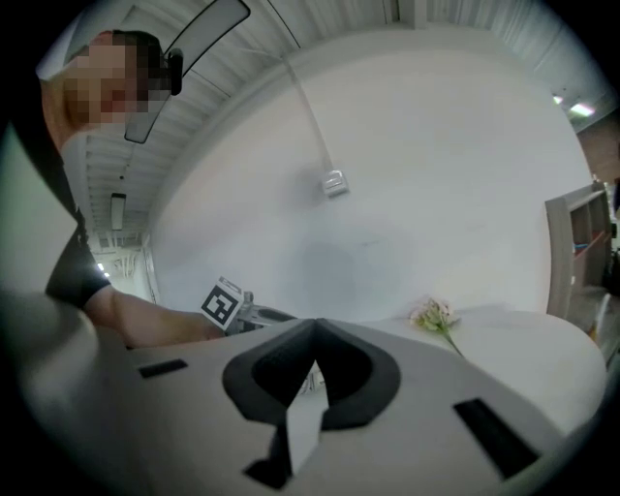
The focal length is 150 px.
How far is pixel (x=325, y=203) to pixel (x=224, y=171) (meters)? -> 0.762 m
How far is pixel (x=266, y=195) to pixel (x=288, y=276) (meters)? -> 0.421 m
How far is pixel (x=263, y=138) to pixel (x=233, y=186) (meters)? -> 0.336 m
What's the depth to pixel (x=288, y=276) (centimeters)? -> 67.7 cm
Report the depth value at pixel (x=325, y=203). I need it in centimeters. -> 59.5 cm
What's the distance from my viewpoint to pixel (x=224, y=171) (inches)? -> 33.0 in
